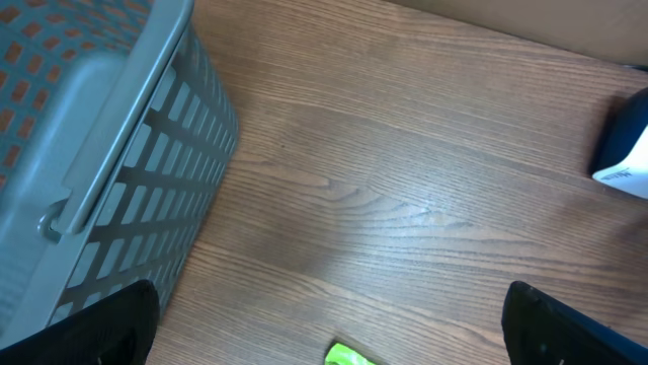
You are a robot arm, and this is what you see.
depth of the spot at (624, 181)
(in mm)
389 mm.

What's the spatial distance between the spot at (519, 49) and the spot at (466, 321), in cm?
Approximately 36.3 cm.

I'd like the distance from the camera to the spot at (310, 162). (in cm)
Depth: 42.5 cm.

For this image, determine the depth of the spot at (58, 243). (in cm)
Somewhere near 15.6 cm.

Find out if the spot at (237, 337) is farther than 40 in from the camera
No.

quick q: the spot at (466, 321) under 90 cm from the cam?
Yes.

